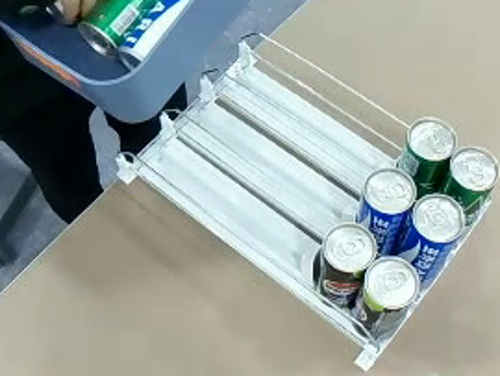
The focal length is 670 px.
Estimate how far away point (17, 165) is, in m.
1.818
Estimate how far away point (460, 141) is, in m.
0.817
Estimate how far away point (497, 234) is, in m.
0.755
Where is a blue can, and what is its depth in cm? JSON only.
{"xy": [389, 193], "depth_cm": 62.9}
